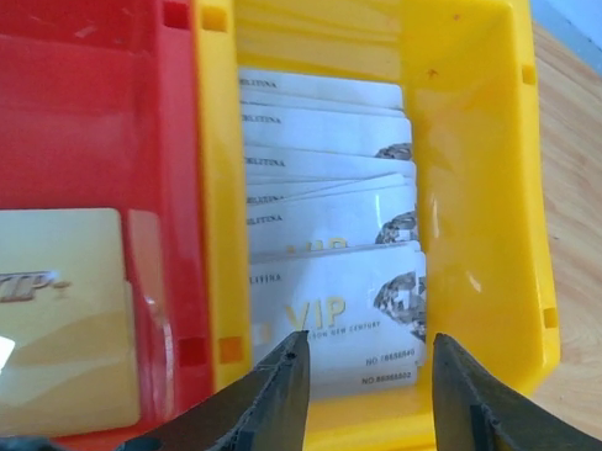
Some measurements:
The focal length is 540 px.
By how much, and which way, is the white card located at (359,218) off to the side of the gripper?
Answer: Left by 0.5cm
The white card located at (359,218): how far in front of the fingers, along the direction the hand points?
(1) 8.9cm
(2) 4.1cm
Answer: 1
